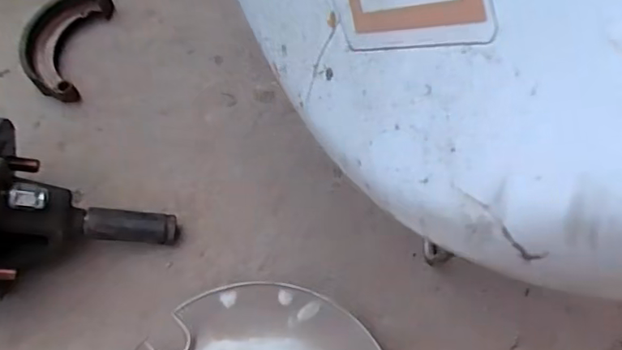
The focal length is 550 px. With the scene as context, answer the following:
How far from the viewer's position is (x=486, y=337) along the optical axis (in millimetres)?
500

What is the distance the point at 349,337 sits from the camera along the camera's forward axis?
48.9 cm

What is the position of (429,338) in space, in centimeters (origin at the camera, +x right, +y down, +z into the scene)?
(10.9, 15.1, 50.3)

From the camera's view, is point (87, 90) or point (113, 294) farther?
point (87, 90)

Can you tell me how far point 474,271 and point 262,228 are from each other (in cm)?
21.2

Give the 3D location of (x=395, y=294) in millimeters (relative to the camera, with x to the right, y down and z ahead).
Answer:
(80, 113, 519)

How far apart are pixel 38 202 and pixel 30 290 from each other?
0.361ft

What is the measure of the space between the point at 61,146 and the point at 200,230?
0.627 feet

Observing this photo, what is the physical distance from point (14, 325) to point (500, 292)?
1.479 ft

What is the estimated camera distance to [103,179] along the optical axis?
607 millimetres

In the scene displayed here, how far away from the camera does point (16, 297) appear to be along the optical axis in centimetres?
53.2

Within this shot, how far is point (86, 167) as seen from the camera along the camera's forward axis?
61.7cm

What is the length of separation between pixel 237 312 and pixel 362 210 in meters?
0.154

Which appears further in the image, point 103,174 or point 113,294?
point 103,174

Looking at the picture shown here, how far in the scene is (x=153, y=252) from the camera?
54.4 cm

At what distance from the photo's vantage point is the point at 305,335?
504 mm

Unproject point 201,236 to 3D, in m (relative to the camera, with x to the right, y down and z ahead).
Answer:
(-0.109, 0.061, 0.564)

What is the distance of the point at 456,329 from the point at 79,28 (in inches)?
21.44

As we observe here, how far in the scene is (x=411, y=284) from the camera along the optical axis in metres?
0.522

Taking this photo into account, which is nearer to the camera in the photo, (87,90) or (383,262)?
(383,262)

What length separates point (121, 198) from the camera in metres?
0.589
